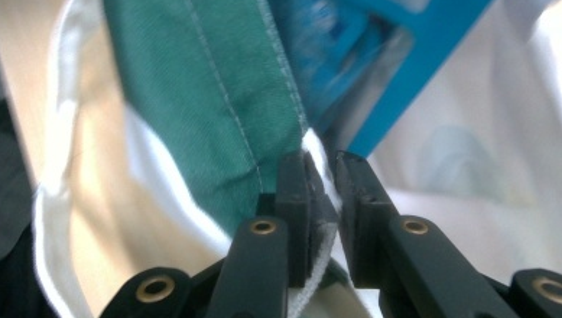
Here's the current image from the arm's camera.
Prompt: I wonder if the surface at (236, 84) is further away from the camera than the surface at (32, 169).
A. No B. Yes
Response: A.

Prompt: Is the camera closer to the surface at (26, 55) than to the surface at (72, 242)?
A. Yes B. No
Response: B.

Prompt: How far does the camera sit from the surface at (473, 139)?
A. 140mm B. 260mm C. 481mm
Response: B.

